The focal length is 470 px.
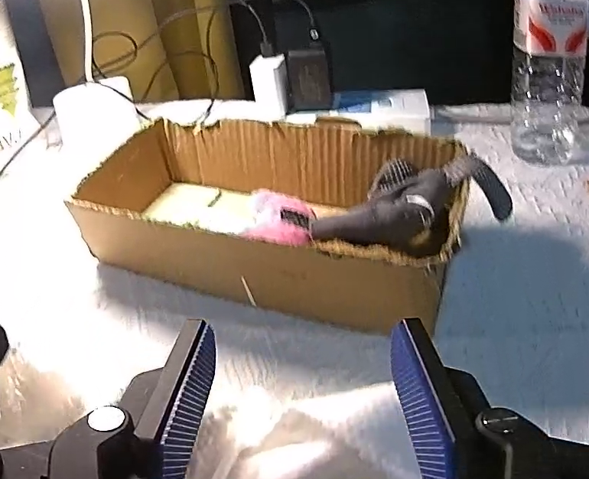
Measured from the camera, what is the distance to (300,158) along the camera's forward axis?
1.172 ft

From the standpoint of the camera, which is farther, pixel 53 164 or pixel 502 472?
pixel 53 164

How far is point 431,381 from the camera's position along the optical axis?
0.301 feet

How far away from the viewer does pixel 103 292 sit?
0.32 metres

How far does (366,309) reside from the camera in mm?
252

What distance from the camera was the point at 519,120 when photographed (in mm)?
380

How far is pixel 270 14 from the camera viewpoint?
2.602ft

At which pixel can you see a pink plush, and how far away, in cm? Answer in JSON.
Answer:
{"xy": [275, 215], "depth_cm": 31.0}

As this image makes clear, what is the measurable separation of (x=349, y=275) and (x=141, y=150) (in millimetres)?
232

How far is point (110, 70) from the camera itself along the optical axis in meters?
0.61

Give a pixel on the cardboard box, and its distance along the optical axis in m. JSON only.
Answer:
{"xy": [264, 272], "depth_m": 0.263}

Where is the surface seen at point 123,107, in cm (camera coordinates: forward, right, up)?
(48.7, -19.1, 14.5)

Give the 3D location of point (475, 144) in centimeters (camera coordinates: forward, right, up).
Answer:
(43.2, 17.8, 9.2)

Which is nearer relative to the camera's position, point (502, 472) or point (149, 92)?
point (502, 472)

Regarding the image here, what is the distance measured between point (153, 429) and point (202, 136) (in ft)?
1.09

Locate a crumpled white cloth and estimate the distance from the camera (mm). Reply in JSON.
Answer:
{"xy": [302, 464], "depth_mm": 183}

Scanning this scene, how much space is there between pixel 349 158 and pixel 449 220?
0.333 feet

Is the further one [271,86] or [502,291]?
[271,86]

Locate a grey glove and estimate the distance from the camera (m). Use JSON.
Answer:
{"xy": [401, 203], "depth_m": 0.267}

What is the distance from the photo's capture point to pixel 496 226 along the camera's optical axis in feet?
1.07

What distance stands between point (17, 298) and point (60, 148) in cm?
26.7

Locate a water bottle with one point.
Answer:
(551, 43)

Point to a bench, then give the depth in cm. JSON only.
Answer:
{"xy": [577, 318], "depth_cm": 24.7}
